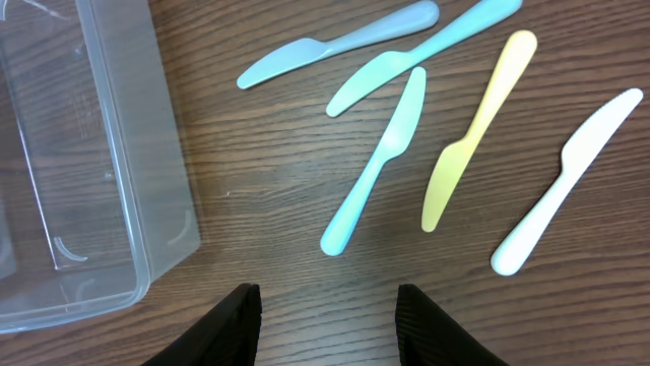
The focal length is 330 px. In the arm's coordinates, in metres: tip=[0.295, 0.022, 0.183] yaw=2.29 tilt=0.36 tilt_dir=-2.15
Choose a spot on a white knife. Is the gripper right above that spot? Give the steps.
White knife: pixel (587, 141)
Going straight down, the gripper lands at: (346, 205)
Gap right in the image ≈ 0.187 m
Gap up in the image ≈ 0.054 m
Image right, in the arm's axes = (cos(yaw), sin(yaw)) = (cos(2.29), sin(2.29)) = (-0.659, 0.752)
Image up, in the arm's axes = (-sin(yaw), cos(yaw)) = (-0.752, -0.659)
Move = gap right × image right + gap up × image up = 0.187 × (-0.659, 0.752) + 0.054 × (-0.752, -0.659) = (-0.164, 0.105) m
Target = tip + move = (0.295, 0.022) + (-0.164, 0.105) = (0.131, 0.127) m
Distance to move = √((-0.164)² + 0.105²) = 0.195 m
Lined up (within 0.02 m)? 0.195 ≥ 0.02, so no
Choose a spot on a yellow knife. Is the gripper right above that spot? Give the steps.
Yellow knife: pixel (520, 49)
Going straight down, the gripper lands at: (346, 205)
Gap right in the image ≈ 0.135 m
Gap up in the image ≈ 0.125 m
Image right, in the arm's axes = (cos(yaw), sin(yaw)) = (cos(2.29), sin(2.29)) = (-0.659, 0.752)
Image up, in the arm's axes = (-sin(yaw), cos(yaw)) = (-0.752, -0.659)
Move = gap right × image right + gap up × image up = 0.135 × (-0.659, 0.752) + 0.125 × (-0.752, -0.659) = (-0.183, 0.019) m
Target = tip + move = (0.295, 0.022) + (-0.183, 0.019) = (0.112, 0.041) m
Distance to move = √((-0.183)² + 0.019²) = 0.184 m
Lined up (within 0.02 m)? 0.184 ≥ 0.02, so no
